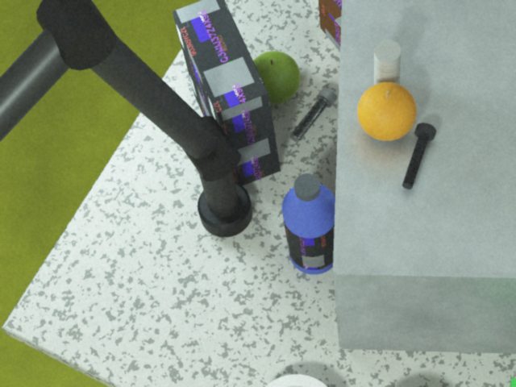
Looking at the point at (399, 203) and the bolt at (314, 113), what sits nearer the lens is the point at (399, 203).
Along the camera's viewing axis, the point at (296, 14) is 6 feet out.
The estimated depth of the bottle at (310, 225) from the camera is 5 feet.
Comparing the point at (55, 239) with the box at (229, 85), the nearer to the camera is the box at (229, 85).
